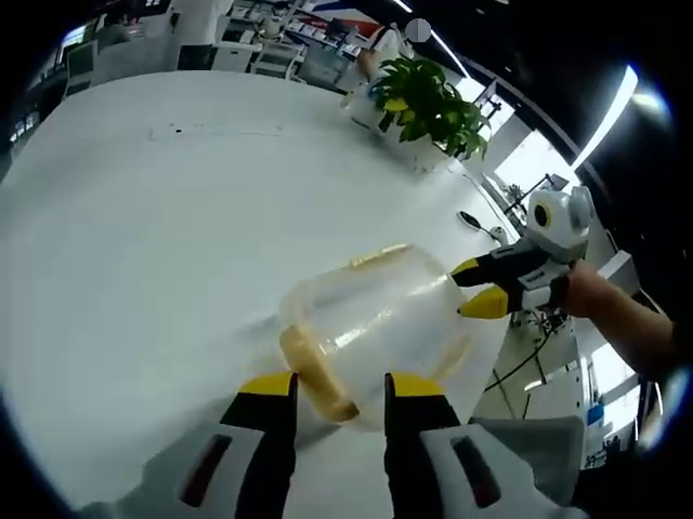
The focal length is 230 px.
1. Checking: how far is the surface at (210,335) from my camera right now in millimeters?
156 millimeters
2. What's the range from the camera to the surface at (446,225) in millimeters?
512 millimeters
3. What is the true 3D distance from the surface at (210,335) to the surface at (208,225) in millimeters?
117 millimeters
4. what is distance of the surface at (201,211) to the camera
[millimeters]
212 millimeters
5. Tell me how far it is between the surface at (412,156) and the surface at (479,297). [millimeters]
528 millimeters
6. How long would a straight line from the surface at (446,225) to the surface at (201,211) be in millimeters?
506 millimeters
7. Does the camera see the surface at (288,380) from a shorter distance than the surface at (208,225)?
Yes
